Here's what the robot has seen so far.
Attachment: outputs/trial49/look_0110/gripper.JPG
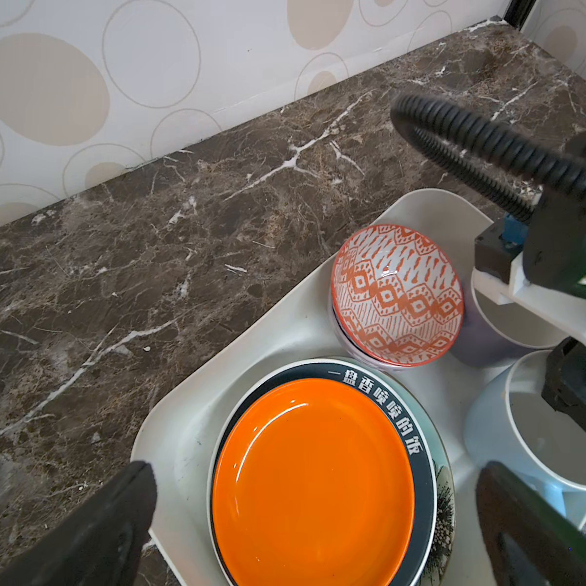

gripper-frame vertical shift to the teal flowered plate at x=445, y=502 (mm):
down by 178
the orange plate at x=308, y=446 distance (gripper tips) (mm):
183
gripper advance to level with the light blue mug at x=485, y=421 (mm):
118
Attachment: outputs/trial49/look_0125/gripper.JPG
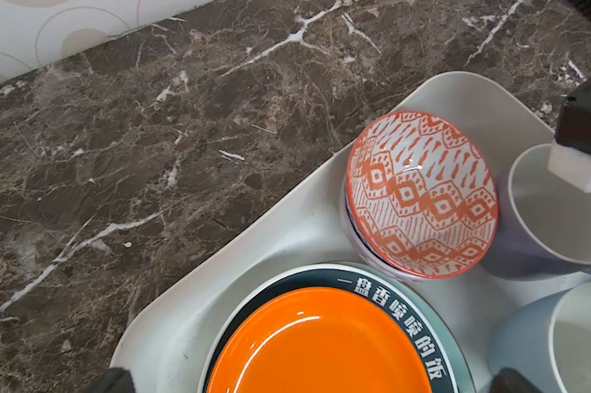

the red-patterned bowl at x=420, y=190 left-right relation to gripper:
right
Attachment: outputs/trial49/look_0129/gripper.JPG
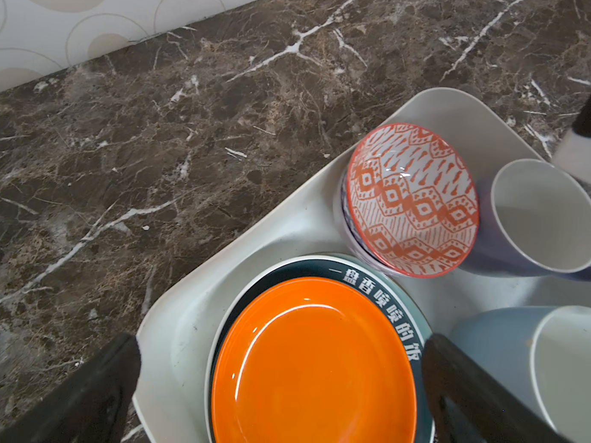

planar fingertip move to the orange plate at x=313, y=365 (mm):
right by 27 / down by 130
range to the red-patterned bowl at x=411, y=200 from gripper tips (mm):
224
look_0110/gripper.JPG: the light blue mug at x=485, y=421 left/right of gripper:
right
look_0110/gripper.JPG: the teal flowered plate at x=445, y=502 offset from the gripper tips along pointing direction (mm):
107
